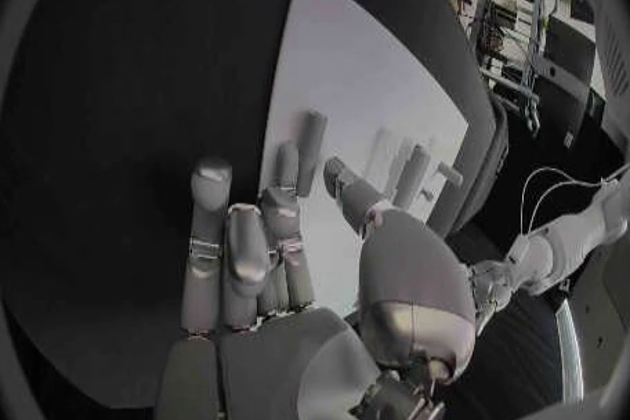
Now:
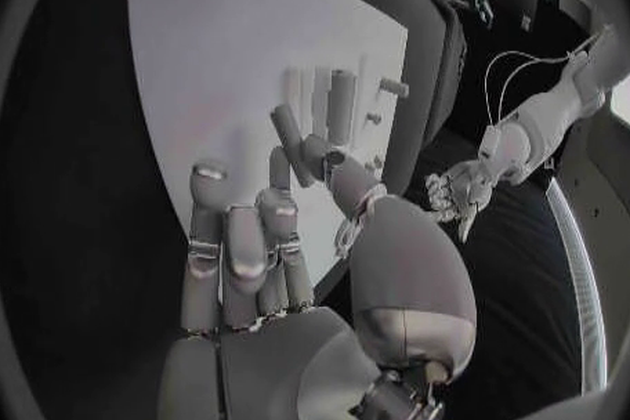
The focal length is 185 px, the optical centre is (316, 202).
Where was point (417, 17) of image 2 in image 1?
[476, 111]
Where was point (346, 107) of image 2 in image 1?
[417, 179]
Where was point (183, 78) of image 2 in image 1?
[309, 94]
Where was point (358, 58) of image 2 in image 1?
[428, 138]
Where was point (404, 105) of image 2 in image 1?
[450, 190]
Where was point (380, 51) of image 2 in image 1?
[445, 137]
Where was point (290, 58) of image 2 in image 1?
[386, 120]
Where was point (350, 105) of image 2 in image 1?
[420, 179]
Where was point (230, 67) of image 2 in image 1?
[345, 106]
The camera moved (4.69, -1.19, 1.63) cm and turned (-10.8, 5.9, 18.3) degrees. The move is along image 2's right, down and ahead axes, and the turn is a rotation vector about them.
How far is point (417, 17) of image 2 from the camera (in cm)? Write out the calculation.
Match in image 1: (476, 111)
Lens distortion: too large to triangulate
Estimated depth ≈ 29.3 cm
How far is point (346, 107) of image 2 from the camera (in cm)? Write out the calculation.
Match in image 1: (417, 179)
Lens distortion: too large to triangulate
Estimated depth ≈ 17.5 cm
